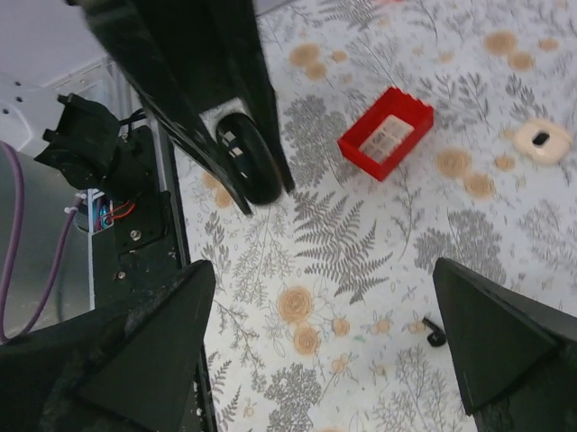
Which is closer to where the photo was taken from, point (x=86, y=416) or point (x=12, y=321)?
point (x=86, y=416)
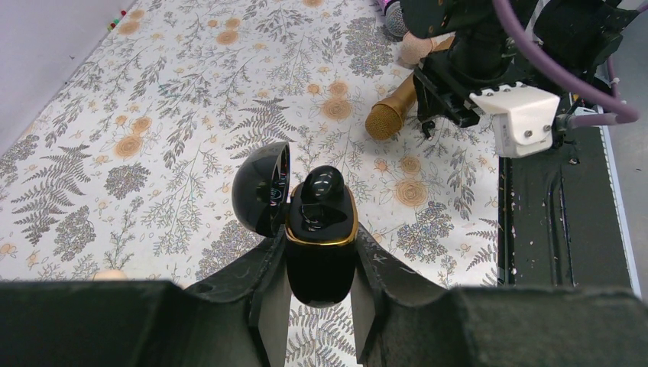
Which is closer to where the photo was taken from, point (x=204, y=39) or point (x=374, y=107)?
point (x=374, y=107)
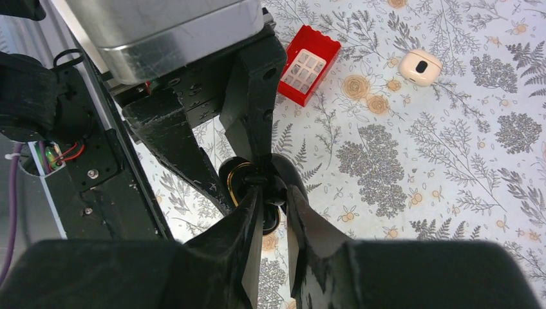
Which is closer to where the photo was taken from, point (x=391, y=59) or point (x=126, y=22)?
point (x=126, y=22)
